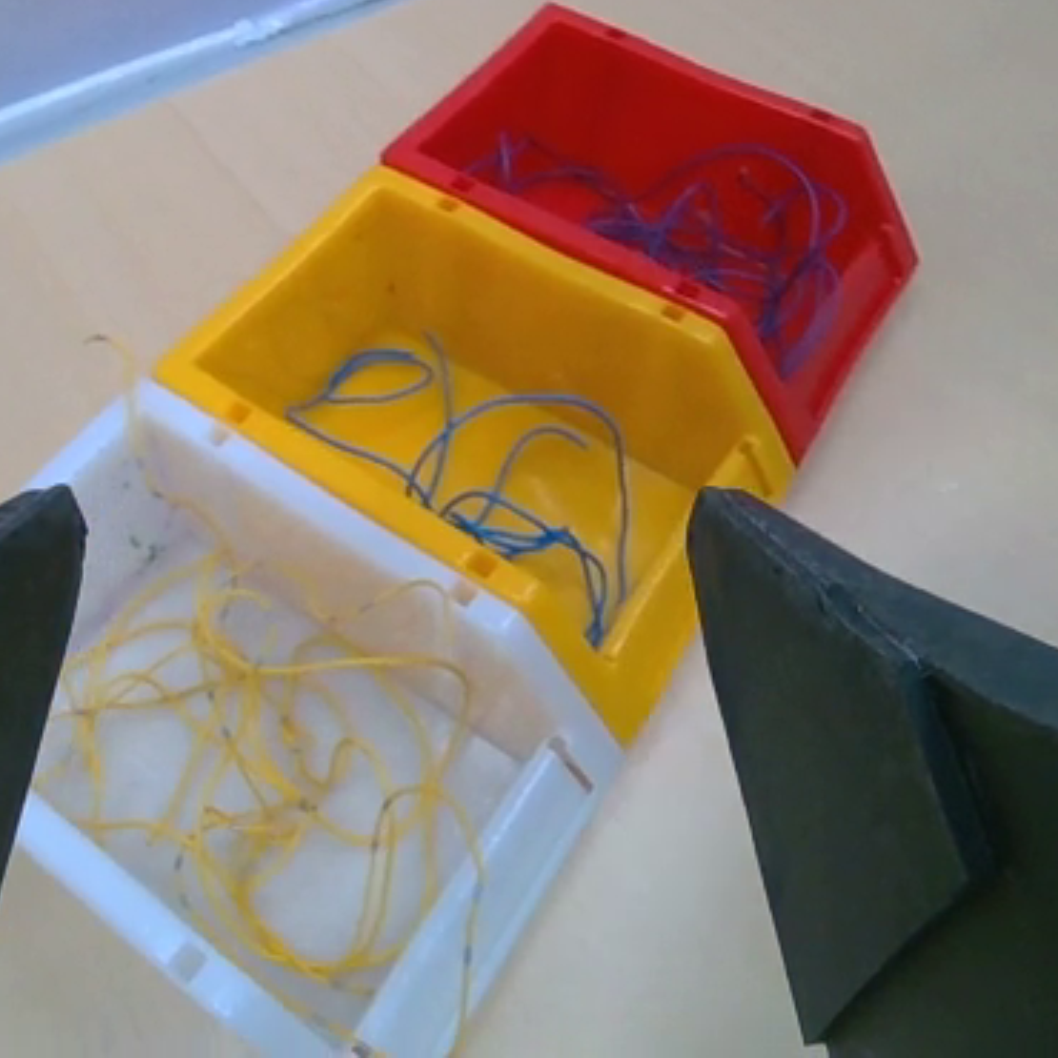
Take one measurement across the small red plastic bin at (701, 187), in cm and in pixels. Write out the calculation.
Actual span ≈ 18.3 cm
Opposite edges: (494, 53), (875, 327)
Span in the image = √((875 − 494)² + (327 − 53)²) = 469 px
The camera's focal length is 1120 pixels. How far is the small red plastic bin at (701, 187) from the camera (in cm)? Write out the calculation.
Distance = focal length × actual span / span in the image = 1120 × 18.3 / 469 = 43.7 cm
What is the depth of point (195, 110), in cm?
54.4
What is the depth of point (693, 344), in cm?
36.7
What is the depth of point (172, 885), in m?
0.330
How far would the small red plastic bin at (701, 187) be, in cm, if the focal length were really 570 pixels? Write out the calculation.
Distance = focal length × actual span / span in the image = 570 × 18.3 / 469 = 22.2 cm
